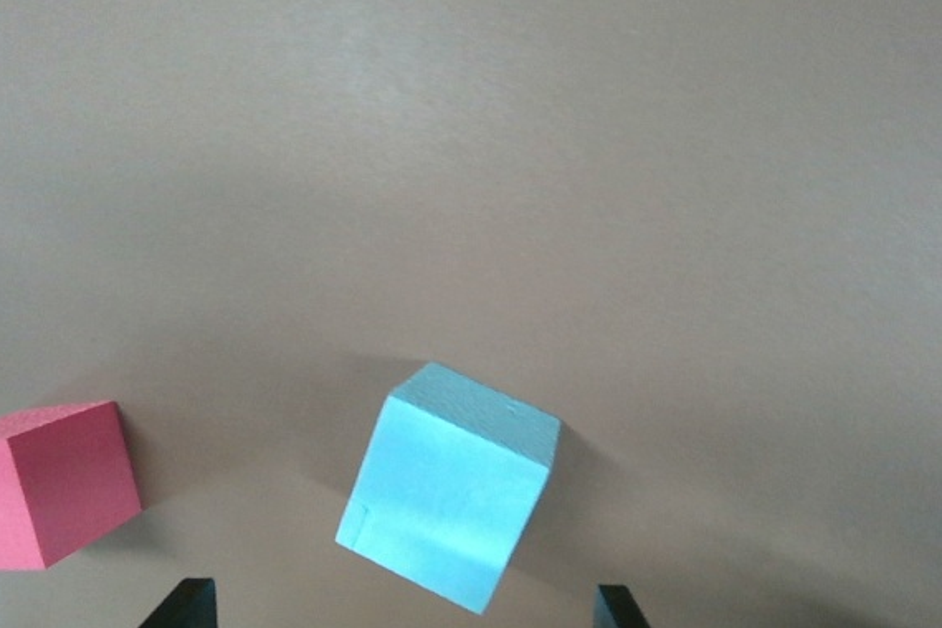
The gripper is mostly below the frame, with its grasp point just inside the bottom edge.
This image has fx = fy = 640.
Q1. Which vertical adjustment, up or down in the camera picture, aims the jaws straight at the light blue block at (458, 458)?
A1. Up

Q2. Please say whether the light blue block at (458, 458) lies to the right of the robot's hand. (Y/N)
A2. Y

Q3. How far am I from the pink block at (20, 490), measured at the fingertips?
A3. 0.193 m

